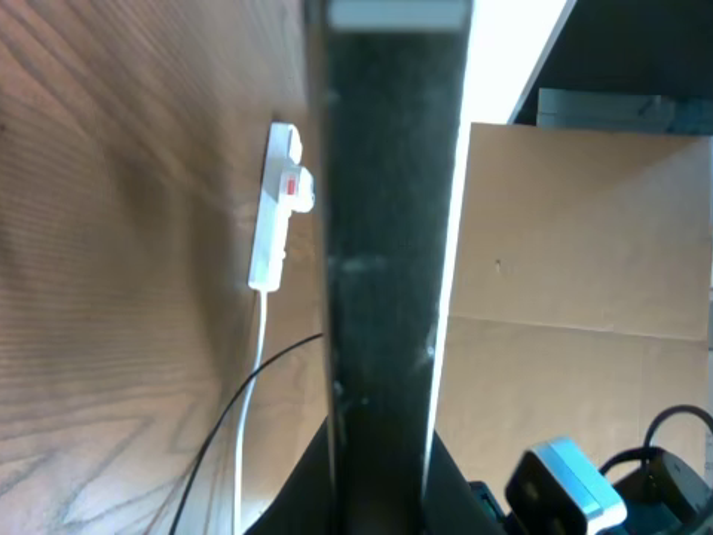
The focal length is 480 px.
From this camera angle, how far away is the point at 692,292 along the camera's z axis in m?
0.896

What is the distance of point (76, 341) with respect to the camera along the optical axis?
0.959 ft

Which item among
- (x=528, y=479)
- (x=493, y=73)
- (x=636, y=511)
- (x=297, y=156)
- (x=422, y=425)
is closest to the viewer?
(x=422, y=425)

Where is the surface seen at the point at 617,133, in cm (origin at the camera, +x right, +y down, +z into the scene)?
(52.8, -27.2, 94.6)

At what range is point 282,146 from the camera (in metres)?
0.578

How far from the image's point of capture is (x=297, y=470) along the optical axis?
0.070 m

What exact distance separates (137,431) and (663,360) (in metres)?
0.919

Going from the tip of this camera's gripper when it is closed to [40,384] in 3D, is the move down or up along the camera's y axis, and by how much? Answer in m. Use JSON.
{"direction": "down", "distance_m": 0.029}

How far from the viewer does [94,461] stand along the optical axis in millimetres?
322

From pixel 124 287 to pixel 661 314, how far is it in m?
0.943

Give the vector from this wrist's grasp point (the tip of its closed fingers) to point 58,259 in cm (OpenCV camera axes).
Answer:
(-16.6, -3.8, 17.4)

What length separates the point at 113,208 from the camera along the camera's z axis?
31.3 centimetres

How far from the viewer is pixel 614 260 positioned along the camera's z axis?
923 millimetres

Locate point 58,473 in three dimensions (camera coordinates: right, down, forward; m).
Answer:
(-0.174, 0.121, 0.289)

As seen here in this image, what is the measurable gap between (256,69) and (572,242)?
69.6 cm

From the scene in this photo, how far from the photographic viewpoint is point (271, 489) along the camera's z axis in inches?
31.38

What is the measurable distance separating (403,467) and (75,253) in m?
0.277

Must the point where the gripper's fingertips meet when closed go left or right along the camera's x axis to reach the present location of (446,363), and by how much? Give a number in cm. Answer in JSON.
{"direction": "right", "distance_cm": 17.6}

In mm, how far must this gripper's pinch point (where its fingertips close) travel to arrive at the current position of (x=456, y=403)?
900

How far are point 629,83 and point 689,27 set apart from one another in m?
0.160

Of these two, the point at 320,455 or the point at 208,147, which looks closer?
the point at 320,455

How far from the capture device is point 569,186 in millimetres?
948

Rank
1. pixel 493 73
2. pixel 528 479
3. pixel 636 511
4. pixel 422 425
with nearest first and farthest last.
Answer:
1. pixel 422 425
2. pixel 528 479
3. pixel 636 511
4. pixel 493 73

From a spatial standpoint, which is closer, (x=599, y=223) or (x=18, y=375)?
(x=18, y=375)

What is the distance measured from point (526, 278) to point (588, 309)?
0.134 m

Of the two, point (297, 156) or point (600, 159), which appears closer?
point (297, 156)

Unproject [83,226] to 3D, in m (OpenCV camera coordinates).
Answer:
(-0.158, -0.024, 0.287)
